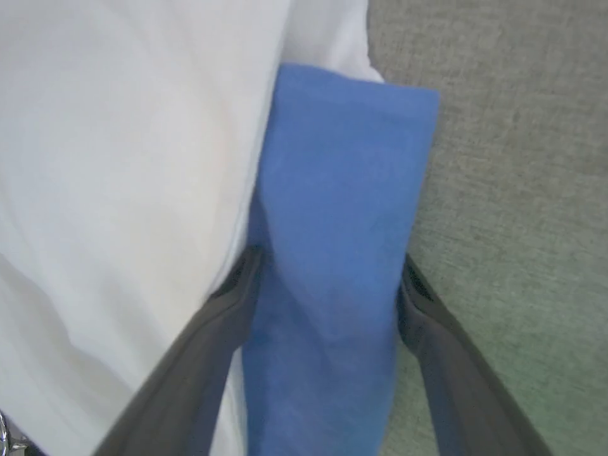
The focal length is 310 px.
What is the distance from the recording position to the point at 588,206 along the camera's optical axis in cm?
6.9

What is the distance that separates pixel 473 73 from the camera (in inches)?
3.00

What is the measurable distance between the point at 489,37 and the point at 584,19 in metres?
0.021

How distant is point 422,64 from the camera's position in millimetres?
80

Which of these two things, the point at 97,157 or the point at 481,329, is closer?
the point at 481,329

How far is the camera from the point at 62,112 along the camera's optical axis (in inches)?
5.45

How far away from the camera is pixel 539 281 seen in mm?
73

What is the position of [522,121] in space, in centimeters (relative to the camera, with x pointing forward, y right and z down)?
(7.3, 5.3, -2.6)

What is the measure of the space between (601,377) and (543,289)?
0.080 feet

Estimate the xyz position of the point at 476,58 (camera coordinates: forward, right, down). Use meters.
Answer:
(0.076, 0.043, -0.043)

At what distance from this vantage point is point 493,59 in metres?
0.074

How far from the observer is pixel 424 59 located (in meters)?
0.080

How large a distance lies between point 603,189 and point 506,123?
0.026 metres

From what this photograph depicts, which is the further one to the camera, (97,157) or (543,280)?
(97,157)

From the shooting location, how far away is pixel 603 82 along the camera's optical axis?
2.60 inches

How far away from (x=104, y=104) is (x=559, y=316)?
17.5cm

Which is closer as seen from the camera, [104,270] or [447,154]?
[447,154]
